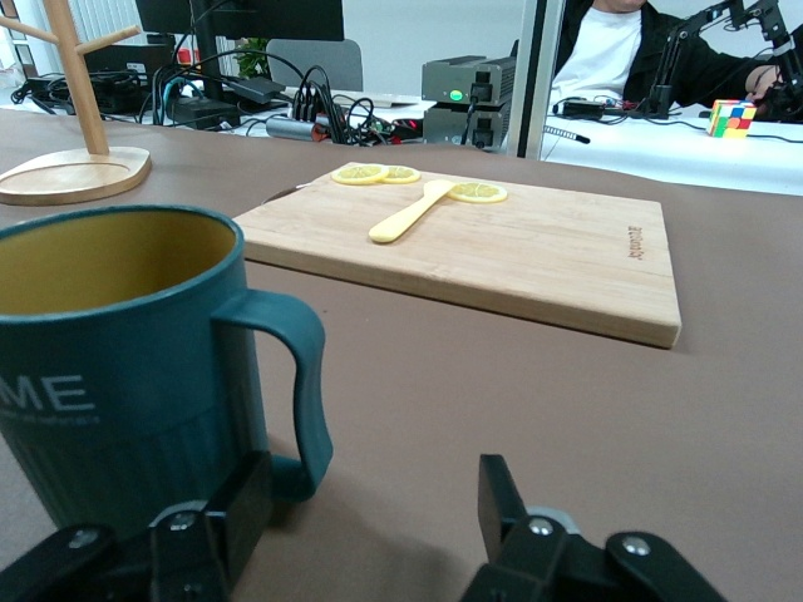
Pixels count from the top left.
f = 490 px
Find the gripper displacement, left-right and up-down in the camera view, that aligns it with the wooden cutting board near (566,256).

Jog 124 mm to the right and 81 mm up.

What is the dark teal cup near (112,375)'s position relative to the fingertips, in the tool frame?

62 mm to the left, 49 mm up and 42 mm back in the gripper frame.

